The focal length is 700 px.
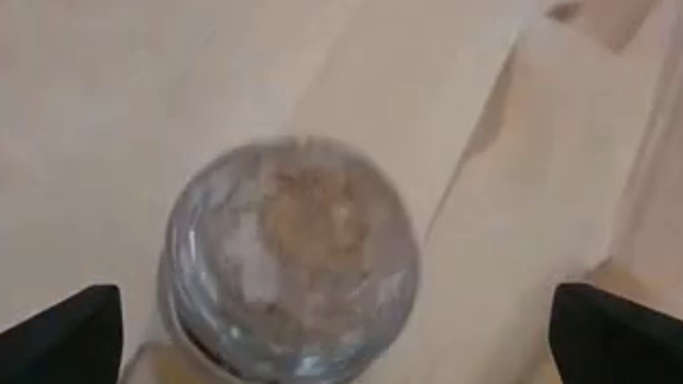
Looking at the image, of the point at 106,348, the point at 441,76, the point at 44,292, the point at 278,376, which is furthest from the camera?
the point at 441,76

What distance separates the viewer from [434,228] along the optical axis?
203 mm

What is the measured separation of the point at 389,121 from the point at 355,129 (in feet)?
0.04

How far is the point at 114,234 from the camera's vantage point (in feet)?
0.58

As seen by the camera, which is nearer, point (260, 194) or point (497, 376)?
point (260, 194)

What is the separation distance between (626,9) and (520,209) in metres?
0.09

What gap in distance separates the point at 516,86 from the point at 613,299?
5.57 inches

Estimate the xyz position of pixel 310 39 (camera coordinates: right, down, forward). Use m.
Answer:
(-0.010, -0.047, 0.218)

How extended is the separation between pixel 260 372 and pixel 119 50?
0.384 feet

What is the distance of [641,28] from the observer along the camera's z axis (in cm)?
25.3

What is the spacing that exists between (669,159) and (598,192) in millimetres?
31

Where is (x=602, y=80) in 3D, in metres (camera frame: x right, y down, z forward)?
(0.086, -0.037, 0.244)

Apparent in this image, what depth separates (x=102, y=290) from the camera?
99 mm

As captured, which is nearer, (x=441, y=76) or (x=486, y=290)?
(x=486, y=290)

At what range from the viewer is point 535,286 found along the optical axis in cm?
20.1

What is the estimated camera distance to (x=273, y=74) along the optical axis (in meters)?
0.21

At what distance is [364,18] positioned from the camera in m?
0.23

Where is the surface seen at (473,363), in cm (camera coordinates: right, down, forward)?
(3.3, 4.4, 18.3)

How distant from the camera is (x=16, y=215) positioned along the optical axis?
0.561 feet

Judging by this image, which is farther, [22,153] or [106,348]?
[22,153]

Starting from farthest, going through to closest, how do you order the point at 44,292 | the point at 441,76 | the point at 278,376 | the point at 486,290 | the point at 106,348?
the point at 441,76, the point at 486,290, the point at 44,292, the point at 278,376, the point at 106,348

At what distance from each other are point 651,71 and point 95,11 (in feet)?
0.61

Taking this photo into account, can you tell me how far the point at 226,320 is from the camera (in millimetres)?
121
